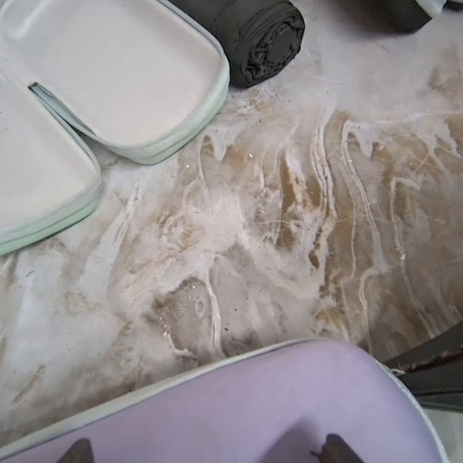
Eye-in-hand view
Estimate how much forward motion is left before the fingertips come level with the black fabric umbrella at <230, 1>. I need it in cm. 18.8 centimetres.
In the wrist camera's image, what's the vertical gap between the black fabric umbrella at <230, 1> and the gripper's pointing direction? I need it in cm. Up by 13.7 centimetres.
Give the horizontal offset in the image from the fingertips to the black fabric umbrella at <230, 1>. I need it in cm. Right by 1.3 centimetres.
